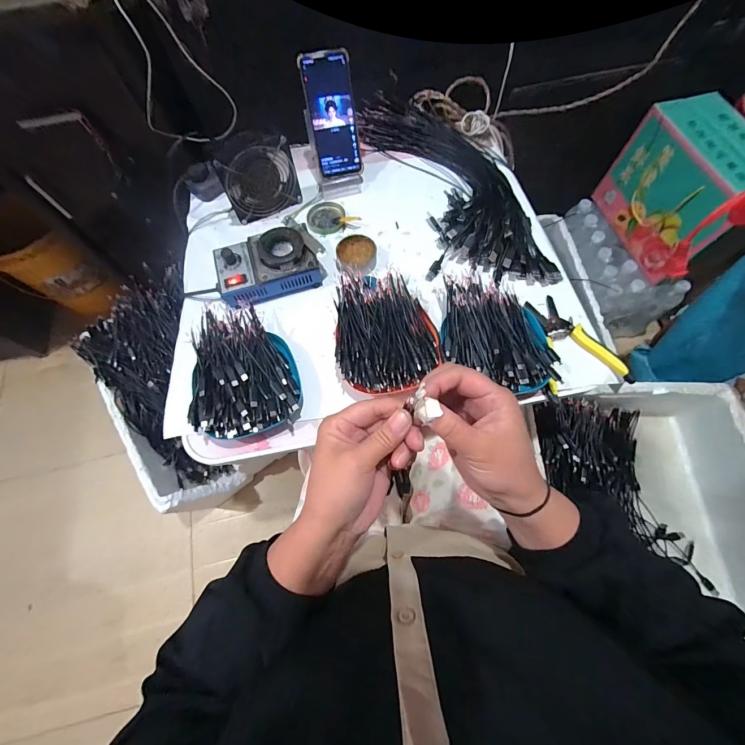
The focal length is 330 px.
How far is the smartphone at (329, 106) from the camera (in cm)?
55.0
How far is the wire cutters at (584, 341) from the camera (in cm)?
46.4
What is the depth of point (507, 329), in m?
0.430
